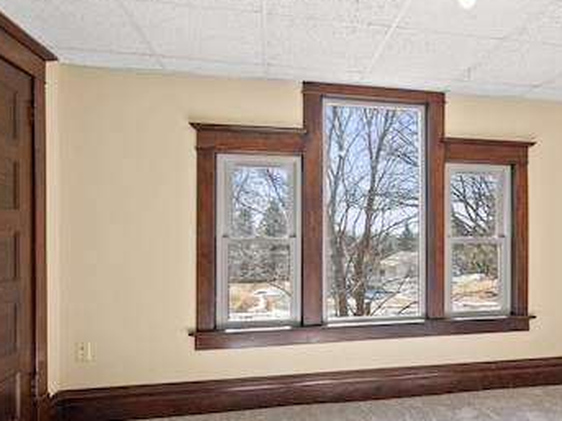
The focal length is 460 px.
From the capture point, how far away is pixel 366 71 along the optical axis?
3.29 metres

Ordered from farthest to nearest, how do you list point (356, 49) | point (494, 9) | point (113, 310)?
point (113, 310) → point (356, 49) → point (494, 9)

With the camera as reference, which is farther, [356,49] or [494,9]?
[356,49]

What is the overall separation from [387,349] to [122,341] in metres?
1.92

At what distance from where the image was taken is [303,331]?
3.43 meters

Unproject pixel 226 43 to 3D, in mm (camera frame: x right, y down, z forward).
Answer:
(-290, -990, 2971)

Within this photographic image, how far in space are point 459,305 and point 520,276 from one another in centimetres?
57

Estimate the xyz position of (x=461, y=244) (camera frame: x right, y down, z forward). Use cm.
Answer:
(152, 29, 365)

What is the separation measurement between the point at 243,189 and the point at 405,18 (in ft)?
5.66

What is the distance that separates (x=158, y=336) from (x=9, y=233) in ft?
3.67

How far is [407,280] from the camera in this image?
145 inches

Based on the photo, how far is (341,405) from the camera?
331cm

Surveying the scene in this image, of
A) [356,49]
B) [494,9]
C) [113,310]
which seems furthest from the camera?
[113,310]

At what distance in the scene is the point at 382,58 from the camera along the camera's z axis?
3036 mm

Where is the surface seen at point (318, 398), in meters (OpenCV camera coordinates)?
(0.29, 1.42, 3.37)

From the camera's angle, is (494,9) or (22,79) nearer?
(494,9)

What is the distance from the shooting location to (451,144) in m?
3.59

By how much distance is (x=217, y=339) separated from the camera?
3415 mm

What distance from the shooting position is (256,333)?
3.41 meters

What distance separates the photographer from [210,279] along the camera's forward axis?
3.48 m

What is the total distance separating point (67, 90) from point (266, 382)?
7.97ft

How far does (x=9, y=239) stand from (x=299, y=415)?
2053 mm
